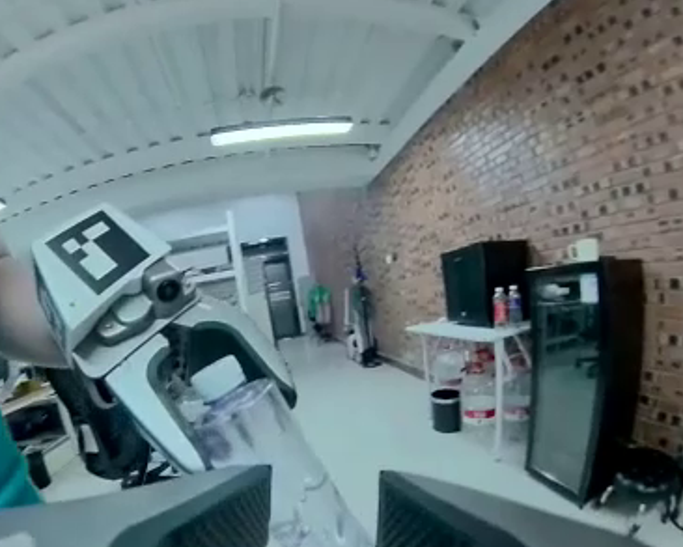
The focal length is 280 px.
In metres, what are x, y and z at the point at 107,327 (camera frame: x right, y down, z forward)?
(-0.150, 0.029, 0.145)

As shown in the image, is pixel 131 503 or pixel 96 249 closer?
pixel 131 503

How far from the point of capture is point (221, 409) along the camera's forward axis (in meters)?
0.142

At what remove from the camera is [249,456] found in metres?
0.136

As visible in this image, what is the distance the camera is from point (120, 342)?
0.150m

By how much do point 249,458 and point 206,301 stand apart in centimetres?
12.2

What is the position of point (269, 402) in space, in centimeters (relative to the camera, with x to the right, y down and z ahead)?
(-4.3, 7.6, 15.2)

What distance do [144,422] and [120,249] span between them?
0.382 feet

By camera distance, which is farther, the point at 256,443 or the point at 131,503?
the point at 256,443

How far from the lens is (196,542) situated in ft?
0.162

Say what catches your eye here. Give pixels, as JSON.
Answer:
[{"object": "bottle", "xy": [293, 503]}]

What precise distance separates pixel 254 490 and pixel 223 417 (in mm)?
66

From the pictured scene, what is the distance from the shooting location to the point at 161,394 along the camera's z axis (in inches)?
5.55

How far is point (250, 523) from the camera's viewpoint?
74mm

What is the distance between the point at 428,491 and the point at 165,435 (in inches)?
5.55

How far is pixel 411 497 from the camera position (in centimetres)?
7.0

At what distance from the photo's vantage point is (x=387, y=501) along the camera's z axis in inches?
3.22
